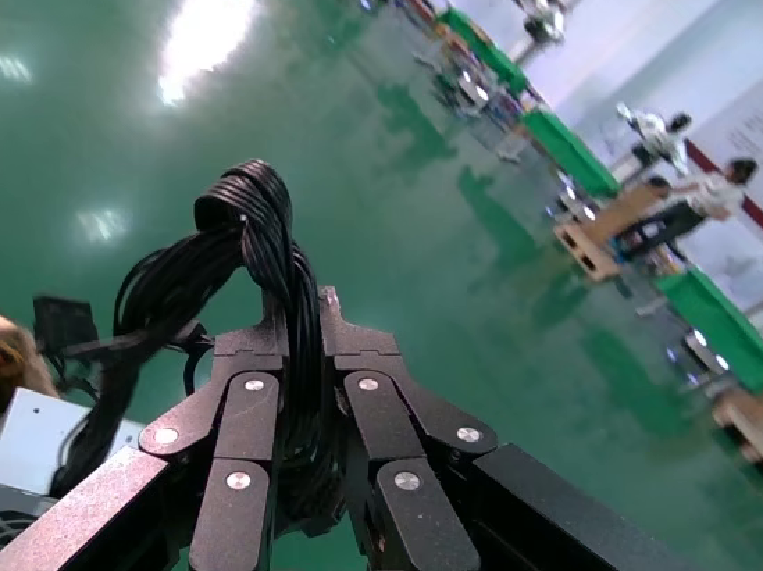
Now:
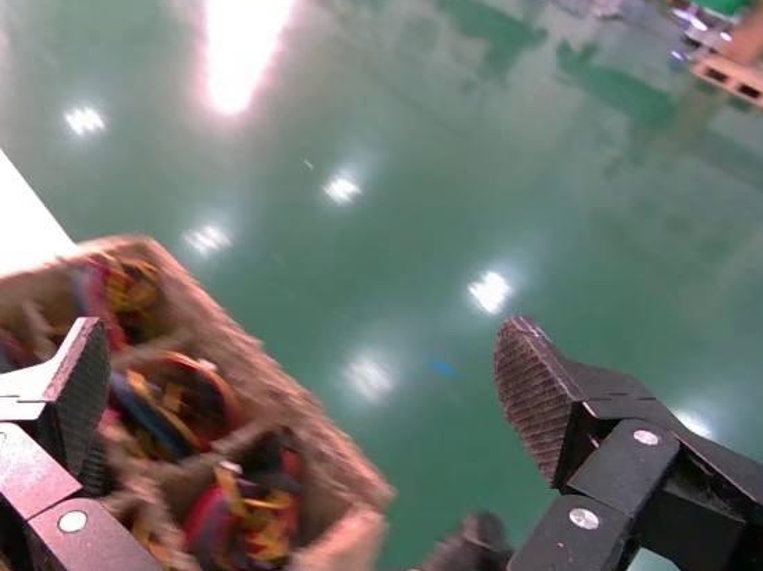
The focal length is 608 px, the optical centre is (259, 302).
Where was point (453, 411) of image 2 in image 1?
hidden
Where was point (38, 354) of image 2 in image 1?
out of view
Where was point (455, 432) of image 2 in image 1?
hidden
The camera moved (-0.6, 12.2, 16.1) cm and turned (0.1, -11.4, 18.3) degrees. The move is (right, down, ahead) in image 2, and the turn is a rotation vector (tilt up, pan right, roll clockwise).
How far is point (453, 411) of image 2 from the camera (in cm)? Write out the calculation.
Same point in image 1: hidden, so can't triangulate
Depth by eye ≈ 158.2 cm
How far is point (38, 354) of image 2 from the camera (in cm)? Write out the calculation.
Same point in image 1: out of view, so can't triangulate
Depth by eye ≈ 38.1 cm
